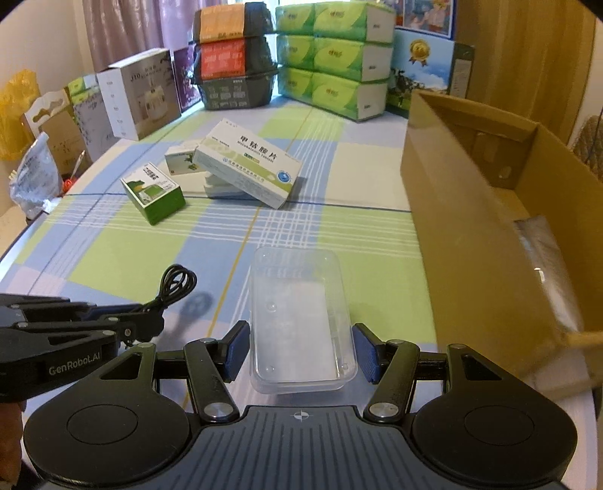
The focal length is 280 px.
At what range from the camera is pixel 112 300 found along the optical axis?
24.7 cm

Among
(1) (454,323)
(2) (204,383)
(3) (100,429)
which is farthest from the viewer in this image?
(1) (454,323)

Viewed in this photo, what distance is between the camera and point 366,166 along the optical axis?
1.293 ft

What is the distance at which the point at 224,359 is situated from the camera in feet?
0.318

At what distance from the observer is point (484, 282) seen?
14.1cm

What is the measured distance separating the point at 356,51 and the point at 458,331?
48.1 cm

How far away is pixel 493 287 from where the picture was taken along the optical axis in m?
0.131

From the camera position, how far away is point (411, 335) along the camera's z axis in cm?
22.1

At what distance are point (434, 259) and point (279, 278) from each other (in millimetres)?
150

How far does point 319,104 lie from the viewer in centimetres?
54.2

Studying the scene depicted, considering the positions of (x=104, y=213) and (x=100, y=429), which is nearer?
(x=100, y=429)

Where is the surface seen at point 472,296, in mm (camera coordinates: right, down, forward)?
(110, 22, 157)

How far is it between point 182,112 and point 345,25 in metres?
0.437

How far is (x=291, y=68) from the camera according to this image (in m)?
0.544

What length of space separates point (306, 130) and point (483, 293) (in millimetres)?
438

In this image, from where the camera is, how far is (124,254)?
0.955ft

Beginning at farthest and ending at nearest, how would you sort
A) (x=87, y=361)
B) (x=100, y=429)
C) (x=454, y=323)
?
(x=454, y=323) → (x=87, y=361) → (x=100, y=429)

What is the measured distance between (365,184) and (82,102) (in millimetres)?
1216

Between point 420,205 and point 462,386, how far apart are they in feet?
0.838

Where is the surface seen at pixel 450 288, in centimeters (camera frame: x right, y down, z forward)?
(11.5, 2.0, 19.4)

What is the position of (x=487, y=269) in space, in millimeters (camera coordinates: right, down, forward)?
(108, 5, 138)

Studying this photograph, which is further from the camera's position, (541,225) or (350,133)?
(350,133)

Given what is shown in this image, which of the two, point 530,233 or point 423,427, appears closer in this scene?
point 423,427
